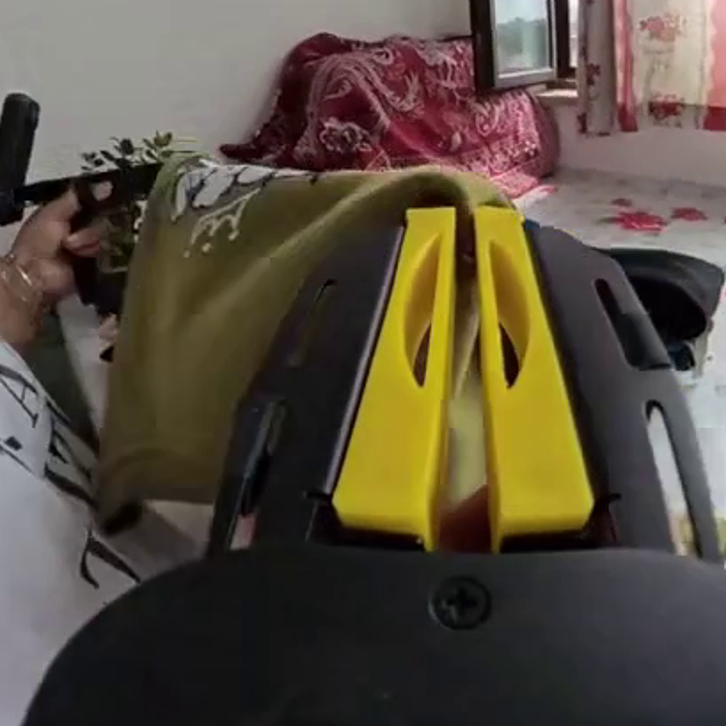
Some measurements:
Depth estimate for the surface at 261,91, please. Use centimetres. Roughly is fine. 171 cm
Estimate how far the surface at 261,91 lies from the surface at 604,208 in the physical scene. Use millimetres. 1421 mm
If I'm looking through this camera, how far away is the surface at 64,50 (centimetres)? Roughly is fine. 123 cm
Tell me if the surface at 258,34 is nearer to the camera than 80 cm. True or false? false
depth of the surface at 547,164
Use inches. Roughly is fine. 80 in
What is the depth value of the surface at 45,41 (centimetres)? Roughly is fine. 117 cm
